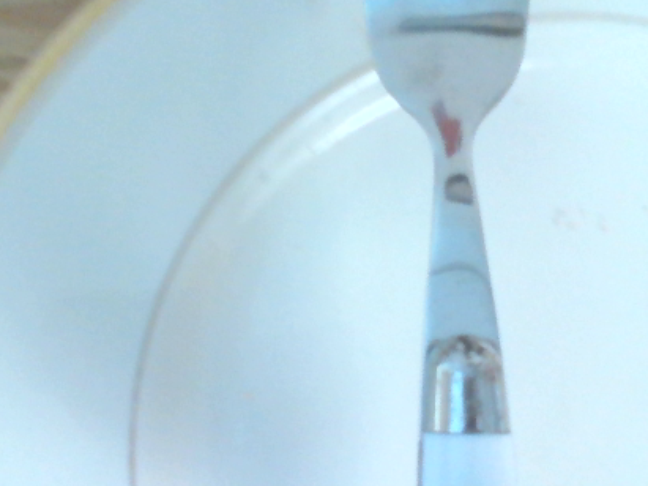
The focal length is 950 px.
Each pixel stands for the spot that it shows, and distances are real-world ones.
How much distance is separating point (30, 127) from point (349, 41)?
0.07 meters

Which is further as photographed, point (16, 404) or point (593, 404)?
point (593, 404)

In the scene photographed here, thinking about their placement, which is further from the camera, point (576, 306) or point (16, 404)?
point (576, 306)

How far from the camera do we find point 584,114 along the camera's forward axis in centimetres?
20.4

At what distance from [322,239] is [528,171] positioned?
1.81 inches

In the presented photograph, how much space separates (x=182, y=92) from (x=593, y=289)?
3.69 inches

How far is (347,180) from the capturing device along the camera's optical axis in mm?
201

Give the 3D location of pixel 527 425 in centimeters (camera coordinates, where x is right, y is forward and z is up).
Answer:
(4.1, 19.9, -3.7)

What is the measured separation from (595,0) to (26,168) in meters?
0.12

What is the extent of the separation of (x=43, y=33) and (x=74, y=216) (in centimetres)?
5.0

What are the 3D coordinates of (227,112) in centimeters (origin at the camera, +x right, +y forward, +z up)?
(-1.9, 19.2, 2.6)

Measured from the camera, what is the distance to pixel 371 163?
0.20 meters

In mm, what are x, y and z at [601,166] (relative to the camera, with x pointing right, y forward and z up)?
(58, 204, 16)

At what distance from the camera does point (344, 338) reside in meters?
0.20

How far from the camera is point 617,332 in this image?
0.20 metres

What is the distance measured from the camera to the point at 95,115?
0.18 metres

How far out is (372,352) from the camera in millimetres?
199

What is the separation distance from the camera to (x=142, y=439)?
18.7 cm

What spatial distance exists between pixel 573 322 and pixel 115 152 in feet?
0.33

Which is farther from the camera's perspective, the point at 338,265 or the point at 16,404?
the point at 338,265

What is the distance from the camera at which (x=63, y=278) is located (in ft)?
0.60
